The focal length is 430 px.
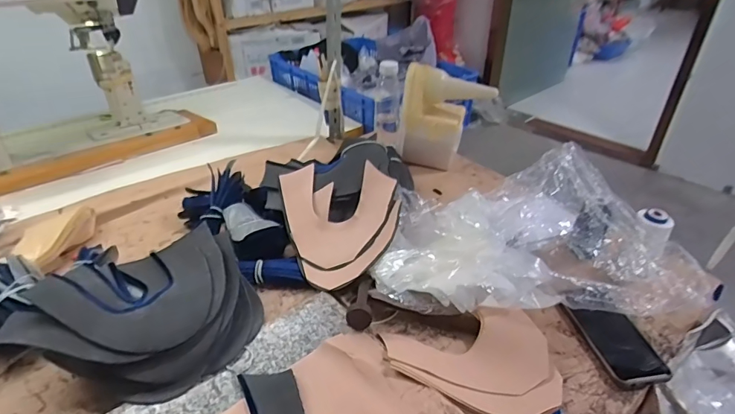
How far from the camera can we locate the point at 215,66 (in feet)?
7.086

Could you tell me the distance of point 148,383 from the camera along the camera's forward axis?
0.479 m

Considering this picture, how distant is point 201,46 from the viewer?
2.161 m

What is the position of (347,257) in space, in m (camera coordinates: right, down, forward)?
(-0.030, 0.078, 0.666)

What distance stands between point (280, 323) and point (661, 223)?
0.576m

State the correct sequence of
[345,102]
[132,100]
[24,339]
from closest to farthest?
[24,339], [132,100], [345,102]

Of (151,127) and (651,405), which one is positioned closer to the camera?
(651,405)

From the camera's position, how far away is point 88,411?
1.588ft

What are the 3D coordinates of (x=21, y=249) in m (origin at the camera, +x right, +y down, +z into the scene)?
(-0.525, 0.064, 0.653)

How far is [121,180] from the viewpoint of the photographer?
2.916 feet

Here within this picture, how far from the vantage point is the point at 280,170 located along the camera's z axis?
802 mm

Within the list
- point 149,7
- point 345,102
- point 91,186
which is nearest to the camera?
point 91,186

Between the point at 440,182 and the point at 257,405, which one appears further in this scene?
the point at 440,182

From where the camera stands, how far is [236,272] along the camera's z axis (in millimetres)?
586

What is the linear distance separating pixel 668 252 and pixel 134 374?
704 millimetres

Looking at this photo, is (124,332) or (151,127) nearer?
(124,332)

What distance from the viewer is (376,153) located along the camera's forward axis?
78.5 centimetres

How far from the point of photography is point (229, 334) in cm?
53.4

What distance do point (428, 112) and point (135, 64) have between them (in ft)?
6.000

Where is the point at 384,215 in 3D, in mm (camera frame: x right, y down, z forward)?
(28, 14, 696)

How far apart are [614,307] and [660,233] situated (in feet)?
0.567

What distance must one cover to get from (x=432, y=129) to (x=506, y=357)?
19.96 inches

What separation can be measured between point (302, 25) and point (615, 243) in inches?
79.33
